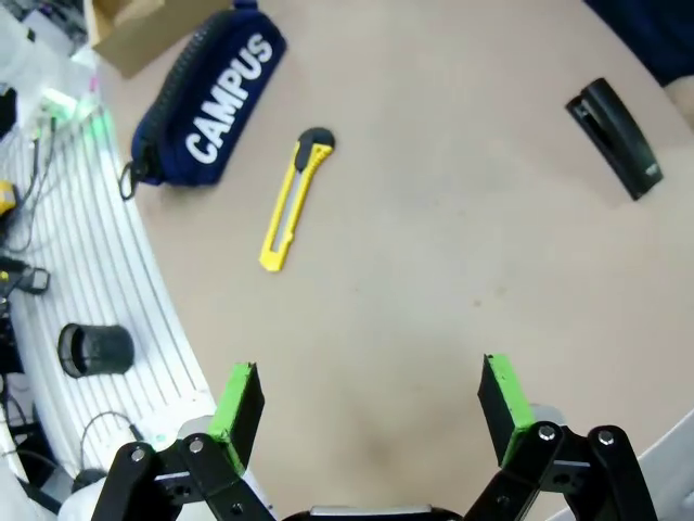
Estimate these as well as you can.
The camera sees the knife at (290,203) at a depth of 37.3 cm.
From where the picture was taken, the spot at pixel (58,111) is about 60.5 cm away.
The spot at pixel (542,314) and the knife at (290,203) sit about 25.5 cm from each other.
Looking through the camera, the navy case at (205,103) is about 35.8 cm away.
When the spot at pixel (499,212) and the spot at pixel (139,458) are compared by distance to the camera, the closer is the spot at pixel (139,458).
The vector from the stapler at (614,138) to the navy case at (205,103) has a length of 39.7 cm.
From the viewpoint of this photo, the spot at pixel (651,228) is 30.7 cm away.
